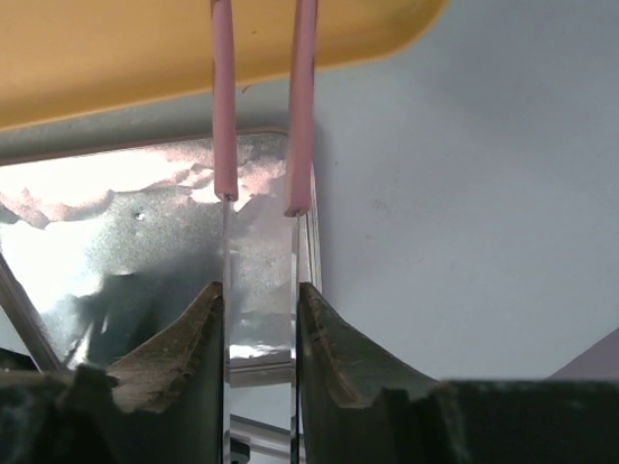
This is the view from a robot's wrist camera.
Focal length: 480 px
The camera is separated from the point at (123, 204) by 242 mm.
The 3D distance between the point at (20, 353) and the point at (607, 165) comes to 368 mm.
From the viewpoint of this photo, the point at (607, 165) is 267 mm away.
From the viewpoint of this photo, the point at (397, 226) is 275 mm away.
The depth of the point at (20, 353) is 303 mm.
